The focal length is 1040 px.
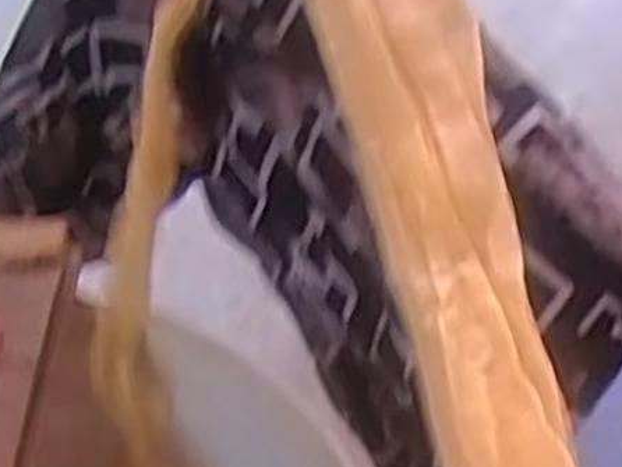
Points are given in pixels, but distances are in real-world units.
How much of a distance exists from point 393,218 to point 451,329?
0.104 feet

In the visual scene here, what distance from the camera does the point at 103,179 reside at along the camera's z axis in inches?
21.83

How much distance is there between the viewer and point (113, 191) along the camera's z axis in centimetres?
56.1

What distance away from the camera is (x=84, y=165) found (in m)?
0.548

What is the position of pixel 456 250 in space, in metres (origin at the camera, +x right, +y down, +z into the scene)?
(0.027, 0.004, 0.207)

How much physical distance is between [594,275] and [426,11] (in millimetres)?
210

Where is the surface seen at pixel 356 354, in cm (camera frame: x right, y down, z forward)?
(1.8, 5.1, 44.2)

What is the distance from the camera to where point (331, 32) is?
9.90 inches

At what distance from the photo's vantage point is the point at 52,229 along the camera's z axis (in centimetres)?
43.1

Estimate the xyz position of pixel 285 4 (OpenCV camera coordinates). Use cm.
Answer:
(-1.3, -9.7, 46.6)

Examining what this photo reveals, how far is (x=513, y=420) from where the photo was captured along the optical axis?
18.2 centimetres

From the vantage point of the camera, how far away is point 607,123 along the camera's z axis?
962mm

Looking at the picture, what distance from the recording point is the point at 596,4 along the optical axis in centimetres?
114.7

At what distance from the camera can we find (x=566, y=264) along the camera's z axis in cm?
42.7
